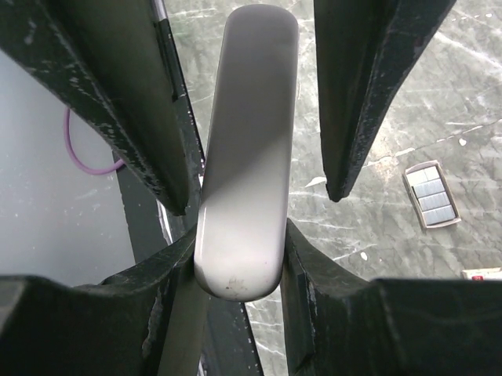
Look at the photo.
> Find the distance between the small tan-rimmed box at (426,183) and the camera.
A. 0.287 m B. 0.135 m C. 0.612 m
A
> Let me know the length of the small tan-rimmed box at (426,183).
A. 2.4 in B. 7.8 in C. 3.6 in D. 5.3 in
A
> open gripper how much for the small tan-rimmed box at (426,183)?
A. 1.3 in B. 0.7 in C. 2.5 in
A
